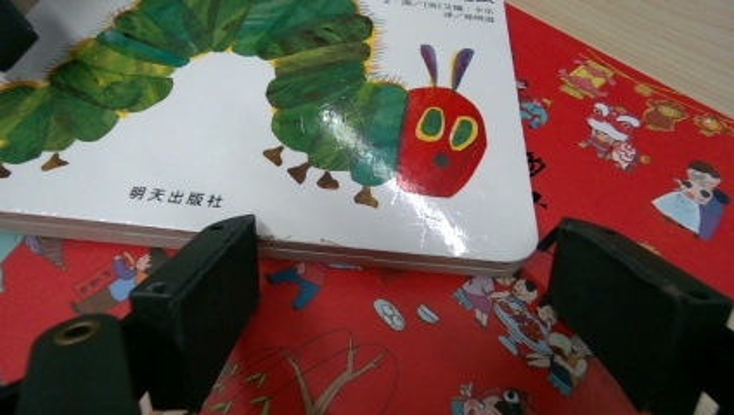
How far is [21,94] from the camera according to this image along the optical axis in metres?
0.10

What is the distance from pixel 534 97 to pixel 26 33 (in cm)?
16.7

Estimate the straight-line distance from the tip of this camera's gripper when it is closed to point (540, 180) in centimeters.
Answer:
5.0

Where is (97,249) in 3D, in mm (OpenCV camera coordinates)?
(-77, 12, 108)

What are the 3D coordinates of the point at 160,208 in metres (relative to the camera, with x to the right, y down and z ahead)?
(-0.048, 0.000, 0.087)

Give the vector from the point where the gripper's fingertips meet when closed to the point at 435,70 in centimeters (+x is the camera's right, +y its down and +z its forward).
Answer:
(1.2, -4.8, 0.1)

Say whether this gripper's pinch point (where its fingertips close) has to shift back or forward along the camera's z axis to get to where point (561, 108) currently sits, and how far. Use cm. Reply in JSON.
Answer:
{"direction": "forward", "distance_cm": 2.6}

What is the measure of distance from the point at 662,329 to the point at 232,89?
0.11 m

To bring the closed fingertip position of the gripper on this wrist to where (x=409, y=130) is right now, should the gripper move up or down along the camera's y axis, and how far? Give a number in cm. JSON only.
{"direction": "up", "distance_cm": 2.7}

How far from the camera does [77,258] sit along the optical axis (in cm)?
10.6

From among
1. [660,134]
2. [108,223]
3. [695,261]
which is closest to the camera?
[108,223]

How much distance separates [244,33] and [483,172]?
88 mm

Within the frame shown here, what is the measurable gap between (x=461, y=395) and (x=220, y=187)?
0.247 feet

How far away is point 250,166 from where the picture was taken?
93 mm

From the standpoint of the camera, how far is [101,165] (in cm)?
9.2

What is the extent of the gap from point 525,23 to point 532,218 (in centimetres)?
11.9

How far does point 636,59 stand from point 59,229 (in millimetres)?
229

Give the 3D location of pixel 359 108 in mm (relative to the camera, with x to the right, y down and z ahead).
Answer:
(-2, -27, 103)

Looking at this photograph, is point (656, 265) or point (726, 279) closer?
point (656, 265)

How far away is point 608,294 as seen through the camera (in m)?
0.07

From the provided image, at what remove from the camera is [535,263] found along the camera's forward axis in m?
0.11

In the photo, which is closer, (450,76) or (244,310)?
(244,310)

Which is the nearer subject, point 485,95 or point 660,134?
point 485,95

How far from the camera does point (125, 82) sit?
0.10m

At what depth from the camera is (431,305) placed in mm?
99

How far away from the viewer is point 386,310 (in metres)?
0.10

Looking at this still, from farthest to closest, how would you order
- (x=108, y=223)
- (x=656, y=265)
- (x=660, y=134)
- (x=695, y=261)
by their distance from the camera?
(x=660, y=134), (x=695, y=261), (x=108, y=223), (x=656, y=265)
